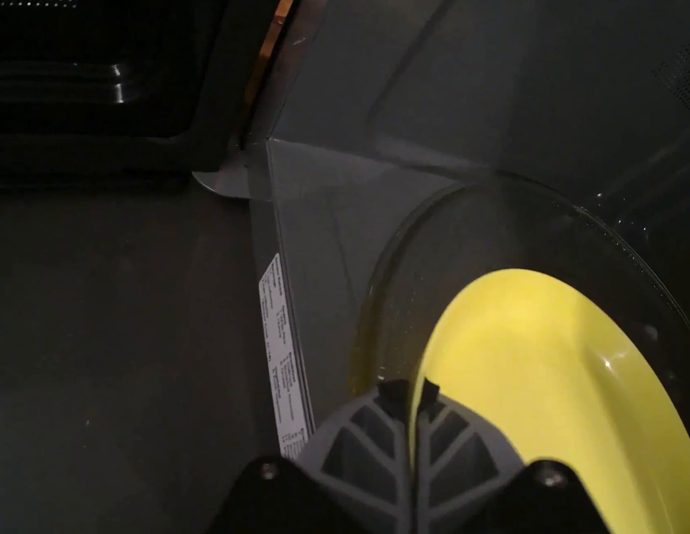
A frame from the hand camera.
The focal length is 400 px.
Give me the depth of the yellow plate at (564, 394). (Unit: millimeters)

That's 172 millimeters.

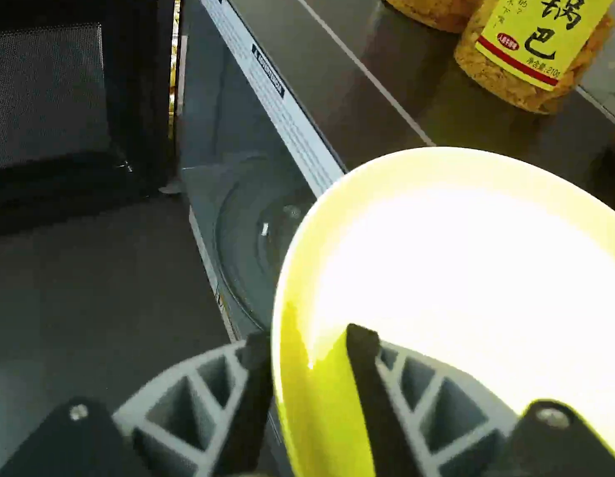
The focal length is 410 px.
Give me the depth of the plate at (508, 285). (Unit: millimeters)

That's 170 millimeters.

